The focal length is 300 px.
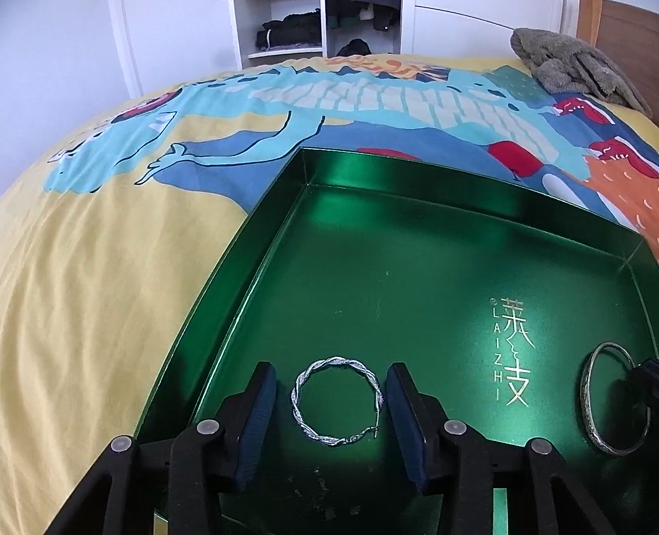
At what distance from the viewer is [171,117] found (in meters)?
0.399

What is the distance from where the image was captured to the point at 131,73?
1.505m

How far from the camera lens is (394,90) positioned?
39.7 cm

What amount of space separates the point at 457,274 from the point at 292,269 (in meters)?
0.094

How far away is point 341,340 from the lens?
0.138 m

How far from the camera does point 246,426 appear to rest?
0.076 metres

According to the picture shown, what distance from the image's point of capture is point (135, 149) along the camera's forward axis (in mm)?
323

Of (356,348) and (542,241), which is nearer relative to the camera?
(356,348)

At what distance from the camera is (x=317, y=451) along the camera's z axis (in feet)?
0.341

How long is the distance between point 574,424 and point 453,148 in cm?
24.7

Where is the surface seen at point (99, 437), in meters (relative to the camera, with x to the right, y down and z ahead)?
(-0.117, 0.082, 0.100)

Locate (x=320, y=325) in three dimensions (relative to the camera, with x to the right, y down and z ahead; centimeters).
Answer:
(-0.4, 2.8, 14.4)

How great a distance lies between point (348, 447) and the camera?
10.4 cm

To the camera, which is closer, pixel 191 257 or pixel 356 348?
pixel 356 348

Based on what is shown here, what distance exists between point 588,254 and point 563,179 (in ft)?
0.276

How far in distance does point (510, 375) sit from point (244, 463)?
4.89 inches

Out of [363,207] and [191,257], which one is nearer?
[191,257]
